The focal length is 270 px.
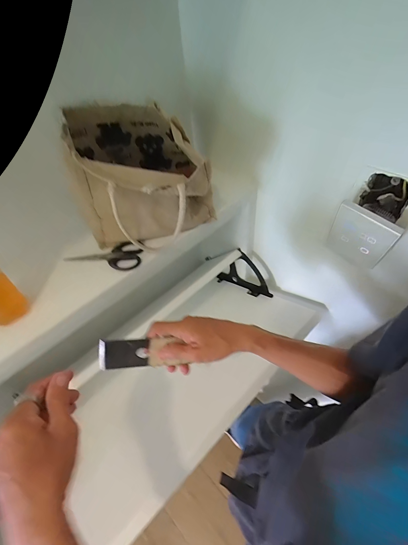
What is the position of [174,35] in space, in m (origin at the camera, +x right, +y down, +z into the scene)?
(-0.049, -0.400, 0.457)

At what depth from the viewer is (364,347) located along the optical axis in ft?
1.033

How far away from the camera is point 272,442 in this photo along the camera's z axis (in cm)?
42.6

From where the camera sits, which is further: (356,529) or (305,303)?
(305,303)

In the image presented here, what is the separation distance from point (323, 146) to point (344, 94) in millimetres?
135

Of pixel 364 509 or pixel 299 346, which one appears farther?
pixel 299 346

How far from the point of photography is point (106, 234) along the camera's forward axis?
44.3cm

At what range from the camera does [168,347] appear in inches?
15.13

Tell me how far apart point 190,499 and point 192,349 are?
41.96 inches

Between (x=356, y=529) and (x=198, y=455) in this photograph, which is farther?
(x=198, y=455)

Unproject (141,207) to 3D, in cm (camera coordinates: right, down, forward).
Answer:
(-9.3, -9.7, 40.3)

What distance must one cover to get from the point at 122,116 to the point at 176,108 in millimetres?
185

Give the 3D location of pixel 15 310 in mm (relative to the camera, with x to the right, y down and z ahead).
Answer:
(-254, 51, 361)

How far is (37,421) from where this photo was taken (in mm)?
248

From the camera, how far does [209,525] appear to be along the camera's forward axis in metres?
1.025

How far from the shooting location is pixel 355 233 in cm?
38.9

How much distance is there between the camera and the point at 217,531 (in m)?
1.015

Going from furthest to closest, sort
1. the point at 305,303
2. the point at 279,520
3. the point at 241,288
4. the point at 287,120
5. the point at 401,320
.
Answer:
1. the point at 241,288
2. the point at 305,303
3. the point at 287,120
4. the point at 279,520
5. the point at 401,320

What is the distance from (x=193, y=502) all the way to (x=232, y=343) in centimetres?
108.5

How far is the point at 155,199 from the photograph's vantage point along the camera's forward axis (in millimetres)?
390

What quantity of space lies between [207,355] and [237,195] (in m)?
0.330

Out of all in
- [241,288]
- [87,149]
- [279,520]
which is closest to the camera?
[279,520]

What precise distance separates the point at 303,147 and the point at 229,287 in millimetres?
418
